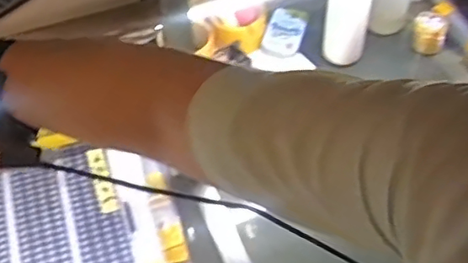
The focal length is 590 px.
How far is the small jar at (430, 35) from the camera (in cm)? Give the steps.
Opposite edges: (430, 11), (430, 55)
Real size ≈ 7.6 cm
Apparent size = 55 - 11 = 44 px
Depth = focal length * real size / apparent size = 590 * 7.6 / 44 = 101.9 cm
